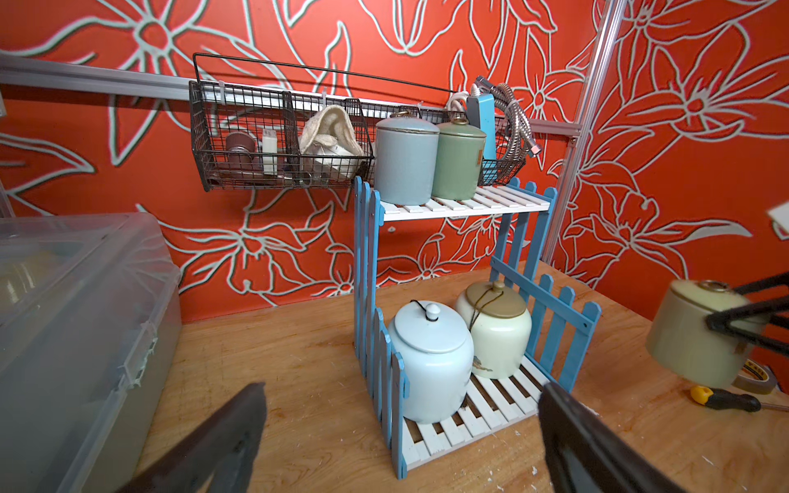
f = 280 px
width check, the blue-grey jar at (407, 136) vs 20 centimetres: is it wider
True or false?
False.
From this vantage point, how far off is the blue-grey jar at (407, 136)? Tell me briefly.
Approximately 30.6 centimetres.
